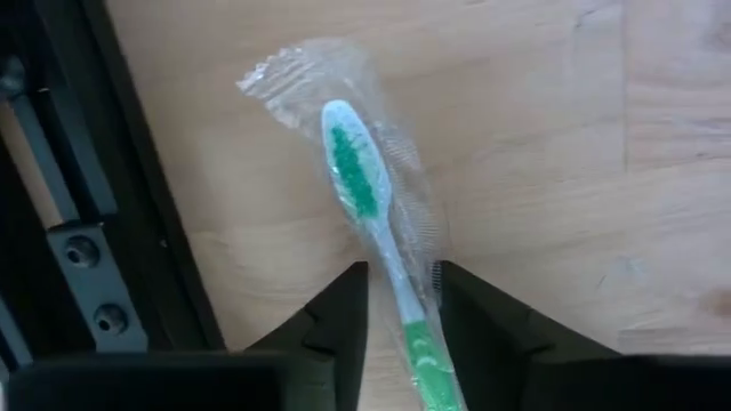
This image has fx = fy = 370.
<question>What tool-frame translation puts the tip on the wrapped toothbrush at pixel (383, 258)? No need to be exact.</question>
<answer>1 cm to the left, then 1 cm up, then 1 cm back</answer>
